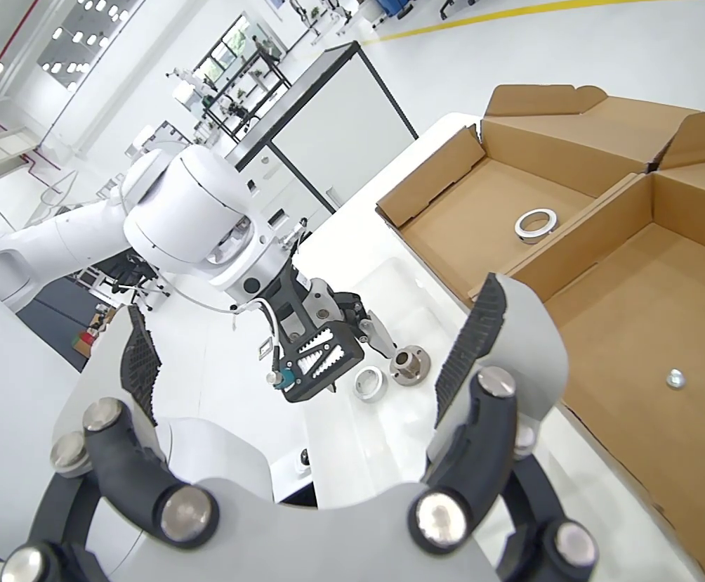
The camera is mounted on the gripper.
### the camera and point (293,141) less than 50 cm apart? Yes or no?
no

### Can you measure point (139,238) to point (72,455)? Answer in cm. Just the number.
25.1

### Find out if point (439,167) is farther than 100 cm from the camera
Yes or no?
no

### closer to camera: point (72,455) or point (481,76)?
point (72,455)

### How far off is point (139,238) from whoever took this picture? Answer in cm. Just the number.
26.9

### what depth is point (19,327) at
Answer in cm. Just the number.
36.1

